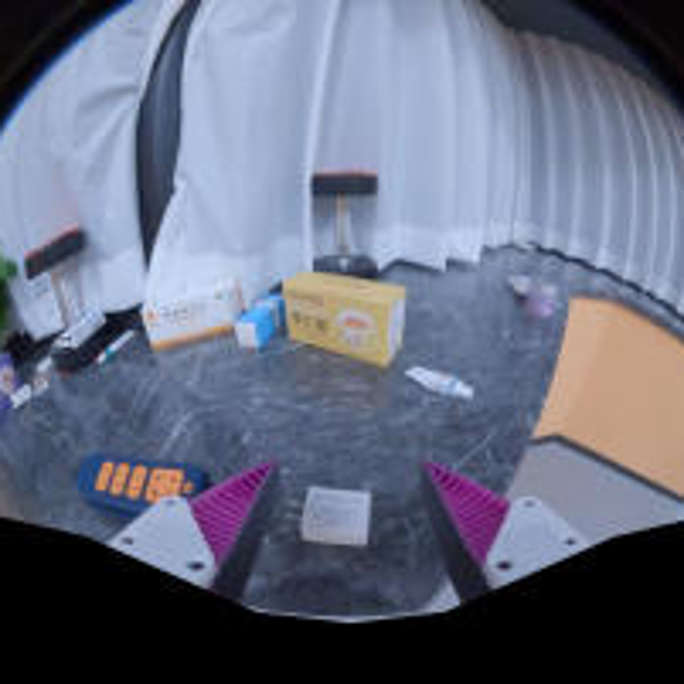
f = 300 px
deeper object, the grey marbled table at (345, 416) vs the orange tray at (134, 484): The grey marbled table
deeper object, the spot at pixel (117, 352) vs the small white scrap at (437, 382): The spot at pixel (117, 352)
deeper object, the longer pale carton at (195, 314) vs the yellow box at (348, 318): The longer pale carton
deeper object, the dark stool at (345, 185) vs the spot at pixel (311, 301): The dark stool at (345, 185)
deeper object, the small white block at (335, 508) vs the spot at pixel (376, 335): The spot at pixel (376, 335)
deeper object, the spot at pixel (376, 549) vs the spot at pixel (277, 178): The spot at pixel (277, 178)
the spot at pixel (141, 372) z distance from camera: 16.1 inches
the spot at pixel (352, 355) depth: 17.1 inches
